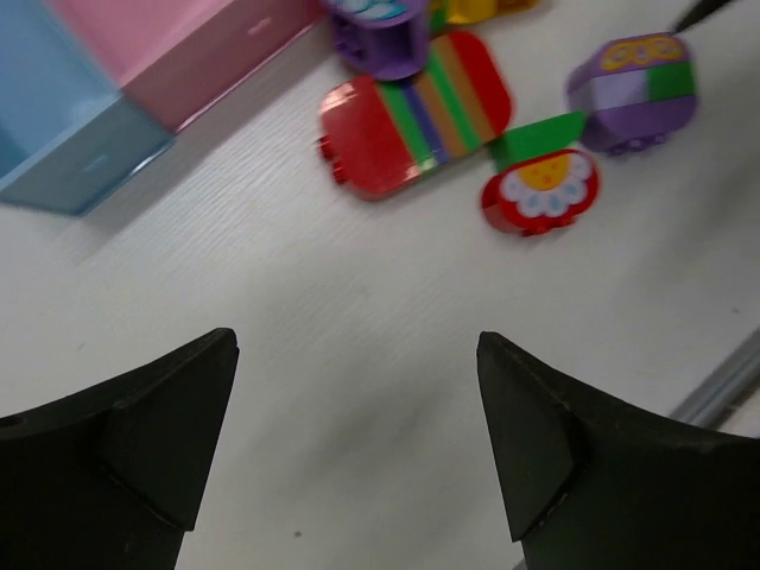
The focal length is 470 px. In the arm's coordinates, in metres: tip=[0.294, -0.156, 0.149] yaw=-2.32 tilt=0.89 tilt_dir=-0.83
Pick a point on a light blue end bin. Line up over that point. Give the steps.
Light blue end bin: pixel (75, 139)
Where the gripper would land: (341, 316)
Error right in the image ≈ -0.120 m
Error up in the image ≈ 0.084 m
Image right, in the arm's axes = (cos(yaw), sin(yaw)) = (cos(-2.32), sin(-2.32)) = (-0.681, -0.732)
Image up, in the arm's axes = (-sin(yaw), cos(yaw)) = (0.732, -0.681)
Move = error right · image right + error up · image up = -0.120 · (-0.681, -0.732) + 0.084 · (0.732, -0.681) = (0.143, 0.031) m
Goal = tip + move = (0.294, -0.156) + (0.143, 0.031) = (0.437, -0.125) m
Distance to move = √(0.143² + 0.031²) = 0.146 m
Already lined up (within 0.02 m)? 0.146 ≥ 0.02, so no
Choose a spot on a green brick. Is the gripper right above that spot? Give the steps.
Green brick: pixel (671, 80)
Where the gripper would land: (341, 316)
Error right in the image ≈ 0.193 m
Error up in the image ≈ 0.139 m
Image right, in the arm's axes = (cos(yaw), sin(yaw)) = (cos(-2.32), sin(-2.32)) = (-0.681, -0.732)
Image up, in the arm's axes = (-sin(yaw), cos(yaw)) = (0.732, -0.681)
Move = error right · image right + error up · image up = 0.193 · (-0.681, -0.732) + 0.139 · (0.732, -0.681) = (-0.030, -0.236) m
Goal = tip + move = (0.294, -0.156) + (-0.030, -0.236) = (0.264, -0.392) m
Distance to move = √((-0.030)² + (-0.236)²) = 0.238 m
Lined up (within 0.02 m)? 0.238 ≥ 0.02, so no
